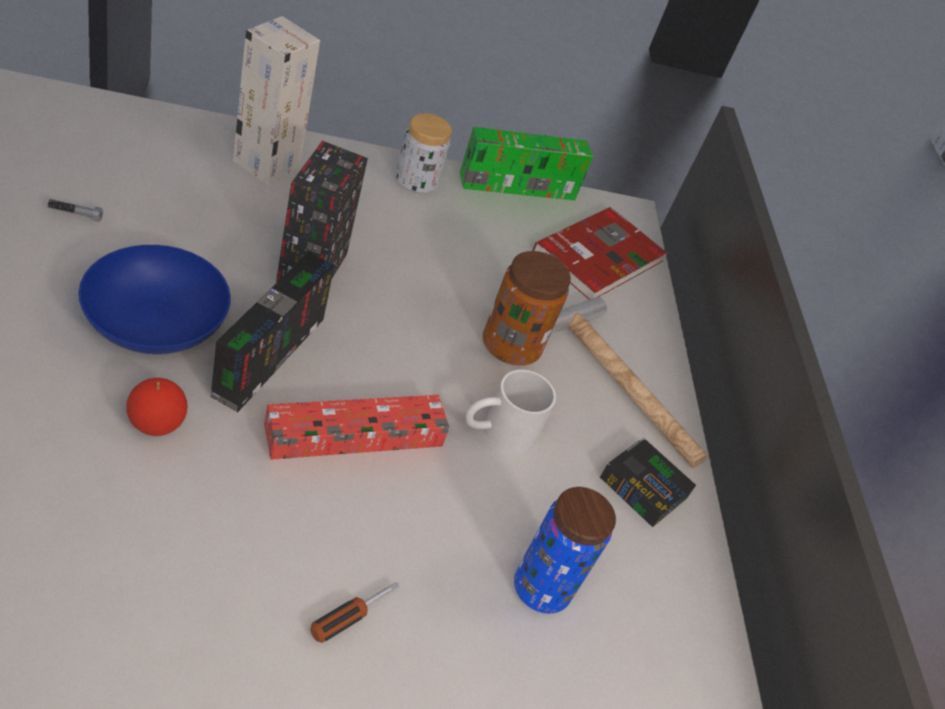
Input: How far away does the book at (602, 252) sit from the point where this was shot? A rough figure will do. Answer in a sentence.
Output: In this image, the depth of the book at (602, 252) is roughly 1.5 metres.
Input: Can you tell me whether the jar at (565, 549) or the box at (525, 163) is closer to the camera? Answer in a sentence.
Output: Comparing the jar at (565, 549) with the box at (525, 163), the nearer to the camera is the jar.
Input: Based on this photo, what's the distance between the book at (602, 252) and the point at (475, 175)? A rough figure will do. Answer in a sentence.
Output: The point at (475, 175) lies at a distance from the book at (602, 252) of about 0.2 metres.
Input: i need the depth for the point at (544, 157)
A rough figure will do. Answer in a sentence.
Output: The camera depth at the point at (544, 157) is 1.5 metres.
Input: How far from the jar at (565, 549) is the point at (141, 175)? A rough figure will do. Answer in a sentence.
Output: The segment joining the point at (141, 175) and the jar at (565, 549) has a length of 0.8 metres.
Input: Can you tell how far the point at (552, 247) is from the camera? A rough figure will do. Answer in a sentence.
Output: From the lens, the point at (552, 247) is about 1.5 metres away.
